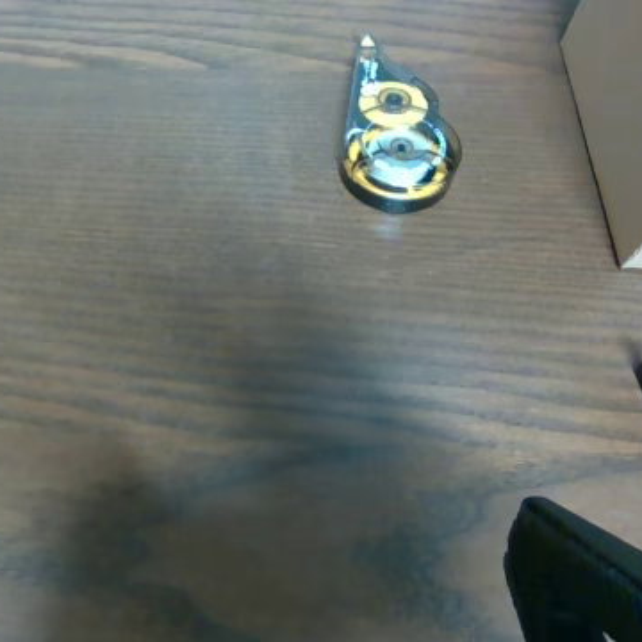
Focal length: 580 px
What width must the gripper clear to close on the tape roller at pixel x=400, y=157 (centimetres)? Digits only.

4.5

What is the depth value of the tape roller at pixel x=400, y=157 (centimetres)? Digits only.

22.7

